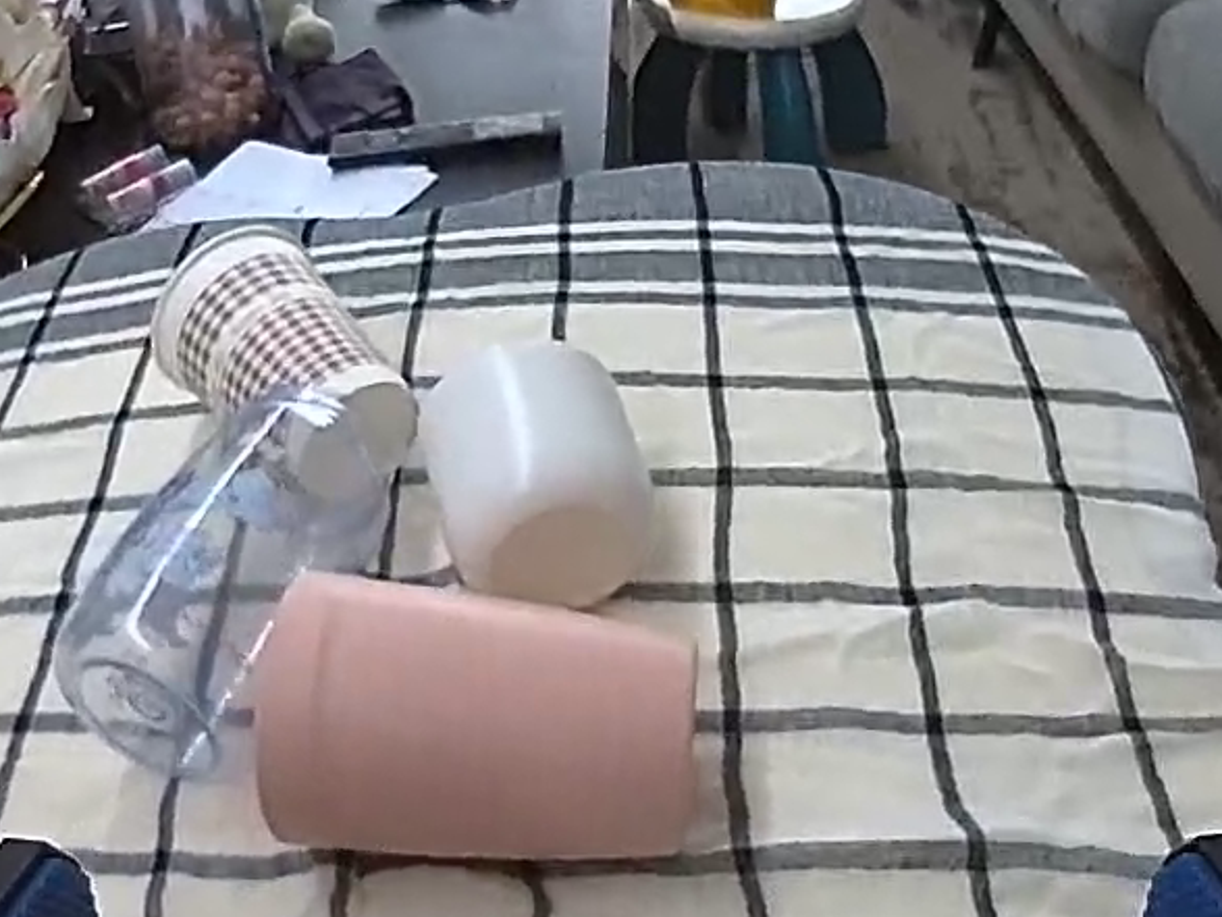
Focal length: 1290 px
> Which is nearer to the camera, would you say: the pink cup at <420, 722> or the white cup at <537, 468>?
The pink cup.
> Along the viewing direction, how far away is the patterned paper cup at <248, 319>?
About 43.9 cm.
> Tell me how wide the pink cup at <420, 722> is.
About 6.6 cm.
